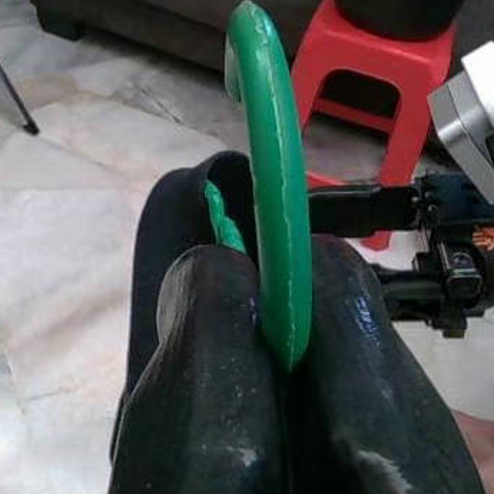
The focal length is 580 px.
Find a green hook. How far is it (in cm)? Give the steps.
Location: (257, 76)
Edge pixels: (247, 1), (299, 361)
Size in pixels = √((299 − 247)² + (361 − 1)²) = 364 px
Real size ≈ 4.5 cm
Depth = focal length × real size ÷ size in pixels = 580 × 4.5 ÷ 364 = 7.2 cm
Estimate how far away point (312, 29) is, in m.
1.107
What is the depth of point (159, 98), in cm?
159.1
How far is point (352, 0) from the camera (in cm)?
104.8
